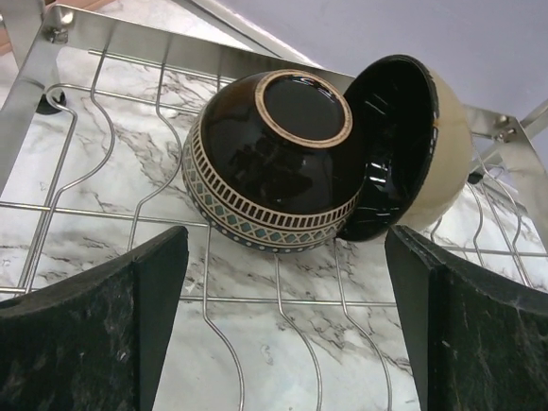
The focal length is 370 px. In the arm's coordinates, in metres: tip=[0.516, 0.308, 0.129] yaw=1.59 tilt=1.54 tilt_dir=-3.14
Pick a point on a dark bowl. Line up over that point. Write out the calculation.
Dark bowl: at (274, 164)
Where the gripper would land: (232, 316)
Error right in the picture ≈ -0.004 m
Error up in the picture ≈ 0.041 m
Picture right, in the arm's axes = (cos(yaw), sin(yaw)) = (cos(1.59), sin(1.59)) = (-0.019, 1.000)
Picture up, in the arm's axes = (-sin(yaw), cos(yaw)) = (-1.000, -0.019)
Move = error right × picture right + error up × picture up = -0.004 × (-0.019, 1.000) + 0.041 × (-1.000, -0.019) = (-0.041, -0.005) m
Goal = tip + move = (0.516, 0.308) + (-0.041, -0.005) = (0.475, 0.303) m
Distance to move = √((-0.041)² + (-0.005)²) = 0.041 m
Lined up to begin with (within 0.02 m)? 0.041 ≥ 0.02, so no
